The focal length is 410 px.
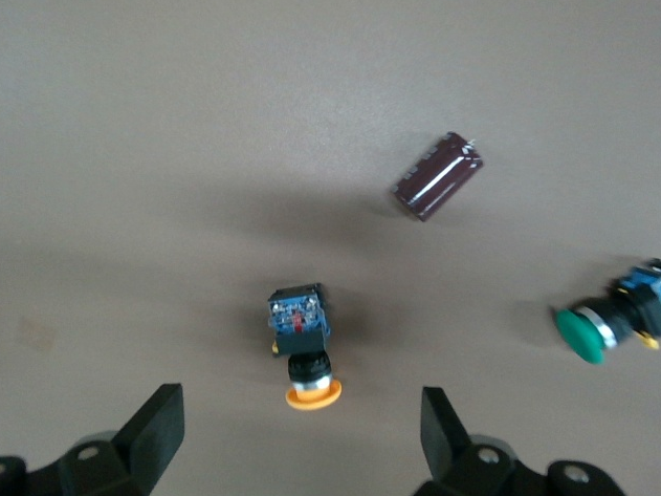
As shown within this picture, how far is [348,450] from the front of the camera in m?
0.31

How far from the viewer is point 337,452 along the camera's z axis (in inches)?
12.21

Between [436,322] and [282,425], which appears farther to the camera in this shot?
[282,425]

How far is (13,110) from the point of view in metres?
0.28

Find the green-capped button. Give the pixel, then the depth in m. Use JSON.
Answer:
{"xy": [586, 330], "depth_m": 0.253}

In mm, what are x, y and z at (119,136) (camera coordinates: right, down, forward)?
(-143, -75, 274)

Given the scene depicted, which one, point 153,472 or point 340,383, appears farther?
point 340,383

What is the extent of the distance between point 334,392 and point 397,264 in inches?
3.81

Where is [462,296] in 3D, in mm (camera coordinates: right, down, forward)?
(91, 33, 279)

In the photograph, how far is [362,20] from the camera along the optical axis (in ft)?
0.82

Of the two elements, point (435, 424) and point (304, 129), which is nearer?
point (435, 424)

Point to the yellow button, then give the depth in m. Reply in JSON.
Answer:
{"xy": [305, 350], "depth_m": 0.263}

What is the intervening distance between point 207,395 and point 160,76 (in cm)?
23.0

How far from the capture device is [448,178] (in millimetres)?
242

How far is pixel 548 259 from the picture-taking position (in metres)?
0.27

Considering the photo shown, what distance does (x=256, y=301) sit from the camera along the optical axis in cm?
29.0

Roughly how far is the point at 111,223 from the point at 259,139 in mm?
122

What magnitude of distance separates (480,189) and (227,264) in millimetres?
179

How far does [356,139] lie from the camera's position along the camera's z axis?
263mm
